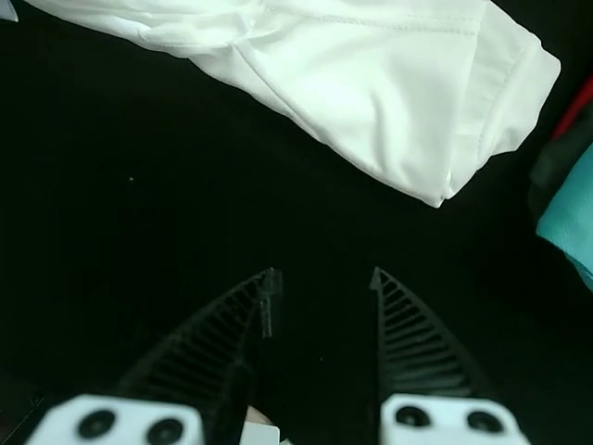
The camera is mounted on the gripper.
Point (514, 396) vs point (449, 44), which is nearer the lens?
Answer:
Point (449, 44)
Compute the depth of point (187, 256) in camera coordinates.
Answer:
268mm
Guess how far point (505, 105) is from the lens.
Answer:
242mm
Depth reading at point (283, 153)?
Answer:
255mm
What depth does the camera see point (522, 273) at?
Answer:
272mm
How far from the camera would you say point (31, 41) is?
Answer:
241mm
